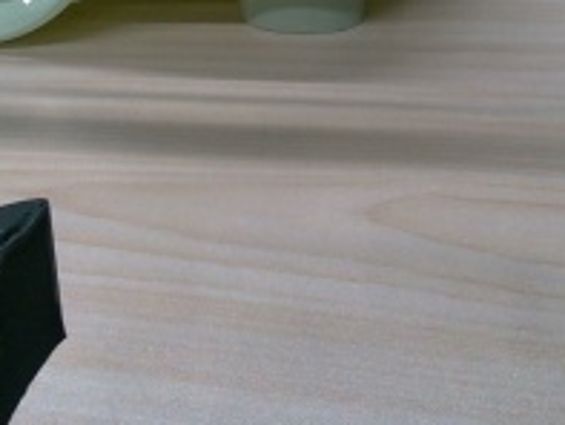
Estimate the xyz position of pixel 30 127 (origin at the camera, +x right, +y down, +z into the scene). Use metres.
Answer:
(-0.080, -0.027, 0.195)

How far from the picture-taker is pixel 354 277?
0.150m

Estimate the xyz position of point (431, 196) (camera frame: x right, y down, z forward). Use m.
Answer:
(0.039, -0.004, 0.165)

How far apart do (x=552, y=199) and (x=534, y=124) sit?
30mm

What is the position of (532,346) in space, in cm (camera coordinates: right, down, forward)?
(5.3, 2.8, 13.6)

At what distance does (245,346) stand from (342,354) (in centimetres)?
2.1

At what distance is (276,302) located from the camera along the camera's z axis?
14.6 centimetres

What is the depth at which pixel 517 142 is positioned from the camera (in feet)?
0.581

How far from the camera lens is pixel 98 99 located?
0.203 meters

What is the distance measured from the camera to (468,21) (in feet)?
0.723

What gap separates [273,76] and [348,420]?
118mm

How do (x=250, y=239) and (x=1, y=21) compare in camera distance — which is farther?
(x=1, y=21)

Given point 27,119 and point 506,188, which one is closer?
point 506,188

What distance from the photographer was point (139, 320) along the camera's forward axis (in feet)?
0.476

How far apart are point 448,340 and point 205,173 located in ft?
0.262

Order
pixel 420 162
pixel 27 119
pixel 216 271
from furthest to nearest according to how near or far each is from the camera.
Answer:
pixel 27 119, pixel 420 162, pixel 216 271

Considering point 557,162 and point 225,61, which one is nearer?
point 557,162

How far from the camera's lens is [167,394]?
0.435 ft

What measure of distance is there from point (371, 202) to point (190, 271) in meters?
0.050

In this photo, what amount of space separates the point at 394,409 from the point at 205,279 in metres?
0.053

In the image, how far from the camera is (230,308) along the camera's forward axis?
14.6 cm

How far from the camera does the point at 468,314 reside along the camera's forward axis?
14.1 cm

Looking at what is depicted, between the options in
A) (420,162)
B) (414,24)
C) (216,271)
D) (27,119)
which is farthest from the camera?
(414,24)
